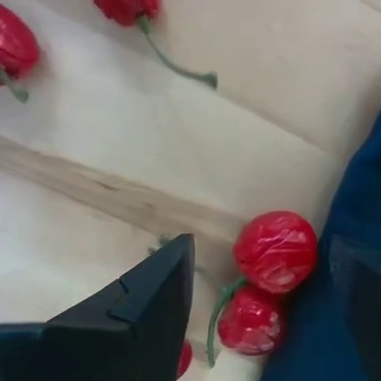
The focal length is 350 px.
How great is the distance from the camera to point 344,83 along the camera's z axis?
0.10 m

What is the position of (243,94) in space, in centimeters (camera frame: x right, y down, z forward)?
(1.7, -3.1, 10.9)

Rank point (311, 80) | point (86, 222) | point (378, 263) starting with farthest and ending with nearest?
1. point (86, 222)
2. point (311, 80)
3. point (378, 263)

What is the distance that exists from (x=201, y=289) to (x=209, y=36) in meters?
0.09

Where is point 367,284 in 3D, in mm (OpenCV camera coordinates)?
(43, 23, 79)

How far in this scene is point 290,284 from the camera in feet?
0.36

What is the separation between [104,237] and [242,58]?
0.08 m

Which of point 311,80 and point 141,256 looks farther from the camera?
point 141,256

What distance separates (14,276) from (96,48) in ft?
0.29

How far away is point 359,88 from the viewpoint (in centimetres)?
10.3

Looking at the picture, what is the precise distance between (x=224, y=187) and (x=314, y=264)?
0.04 metres

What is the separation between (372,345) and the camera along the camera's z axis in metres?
0.08

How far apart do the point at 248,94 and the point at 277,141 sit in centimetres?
1.8

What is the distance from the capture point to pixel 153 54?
0.362 feet

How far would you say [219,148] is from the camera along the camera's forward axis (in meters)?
0.12

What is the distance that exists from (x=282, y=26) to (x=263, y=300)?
0.293 ft

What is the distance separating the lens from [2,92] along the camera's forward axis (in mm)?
121

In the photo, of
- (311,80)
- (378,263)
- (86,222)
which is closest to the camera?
(378,263)

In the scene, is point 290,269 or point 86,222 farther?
point 86,222

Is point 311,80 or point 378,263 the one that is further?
point 311,80

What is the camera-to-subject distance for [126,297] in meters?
0.07

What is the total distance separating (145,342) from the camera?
0.06 meters

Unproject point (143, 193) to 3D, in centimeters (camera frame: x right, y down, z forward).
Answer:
(-1.6, 0.1, 12.3)
